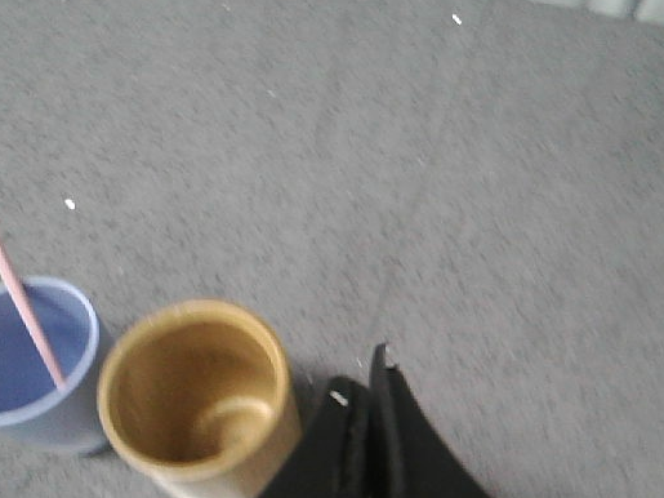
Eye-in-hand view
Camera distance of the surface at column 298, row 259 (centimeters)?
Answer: 46.9 cm
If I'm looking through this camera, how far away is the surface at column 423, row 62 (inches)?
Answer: 22.9 in
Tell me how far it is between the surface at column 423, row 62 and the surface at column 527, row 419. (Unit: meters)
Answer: 0.336 m
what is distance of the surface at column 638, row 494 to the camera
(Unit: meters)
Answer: 0.373 m
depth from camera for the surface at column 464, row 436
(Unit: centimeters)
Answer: 39.4 cm
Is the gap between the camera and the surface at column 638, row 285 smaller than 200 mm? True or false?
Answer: false
